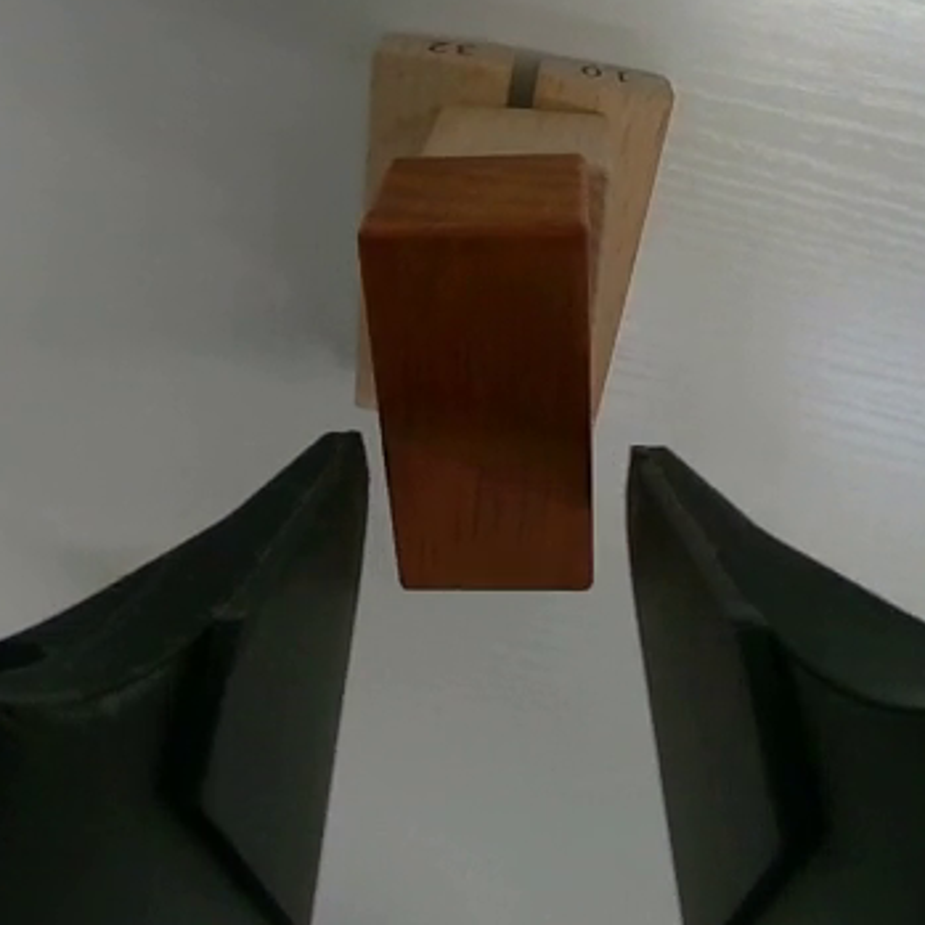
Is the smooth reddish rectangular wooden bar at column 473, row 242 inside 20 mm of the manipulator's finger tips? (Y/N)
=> N.
